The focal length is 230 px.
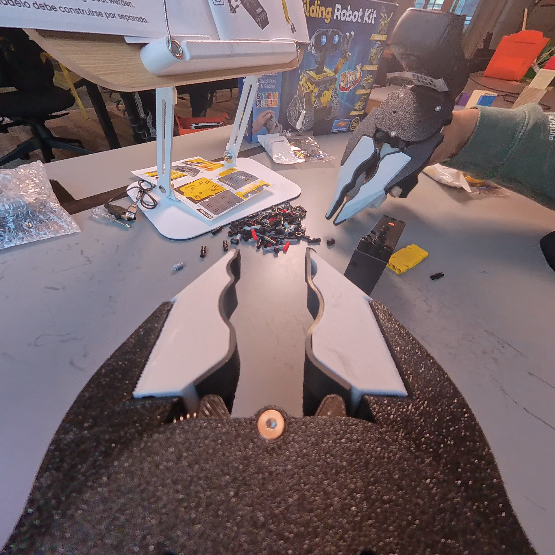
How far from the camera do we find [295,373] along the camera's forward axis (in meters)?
0.181

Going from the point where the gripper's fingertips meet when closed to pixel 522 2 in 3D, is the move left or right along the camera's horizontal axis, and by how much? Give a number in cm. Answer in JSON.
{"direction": "right", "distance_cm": 367.3}

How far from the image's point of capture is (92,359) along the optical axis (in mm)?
176

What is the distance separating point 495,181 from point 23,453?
1.704 ft

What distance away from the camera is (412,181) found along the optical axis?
0.278 m

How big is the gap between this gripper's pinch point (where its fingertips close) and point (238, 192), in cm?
22.4

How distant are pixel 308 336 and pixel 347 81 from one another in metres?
0.591

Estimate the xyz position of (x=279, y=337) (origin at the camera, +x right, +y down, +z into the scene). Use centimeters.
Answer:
(0.1, 5.1, 20.0)

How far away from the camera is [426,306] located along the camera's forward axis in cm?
23.5

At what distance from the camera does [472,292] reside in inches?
9.93

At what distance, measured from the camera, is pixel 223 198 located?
326 millimetres

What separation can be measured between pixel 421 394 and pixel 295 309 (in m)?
0.160

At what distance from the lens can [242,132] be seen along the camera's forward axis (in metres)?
0.358

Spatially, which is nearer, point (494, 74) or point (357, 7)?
point (357, 7)

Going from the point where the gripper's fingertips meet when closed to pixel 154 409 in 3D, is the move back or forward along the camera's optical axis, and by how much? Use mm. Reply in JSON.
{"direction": "back", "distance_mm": 94}

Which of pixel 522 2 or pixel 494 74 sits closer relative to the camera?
pixel 494 74

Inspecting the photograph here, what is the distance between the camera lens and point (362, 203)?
10.78 inches

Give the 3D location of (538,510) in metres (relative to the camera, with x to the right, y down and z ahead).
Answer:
(0.152, 0.136, 0.136)

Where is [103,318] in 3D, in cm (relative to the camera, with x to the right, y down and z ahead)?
(-15.0, 3.5, 20.0)

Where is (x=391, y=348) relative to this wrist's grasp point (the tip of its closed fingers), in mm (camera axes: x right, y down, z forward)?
(37, 37, -77)

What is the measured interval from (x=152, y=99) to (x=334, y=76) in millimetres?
2070

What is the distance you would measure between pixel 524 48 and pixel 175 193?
10.799 feet

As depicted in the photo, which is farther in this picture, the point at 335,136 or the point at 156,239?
the point at 335,136

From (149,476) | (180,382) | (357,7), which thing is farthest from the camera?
(357,7)

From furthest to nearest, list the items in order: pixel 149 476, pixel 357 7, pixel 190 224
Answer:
pixel 357 7 → pixel 190 224 → pixel 149 476

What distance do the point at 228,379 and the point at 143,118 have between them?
257.6 cm

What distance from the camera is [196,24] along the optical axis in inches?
7.43
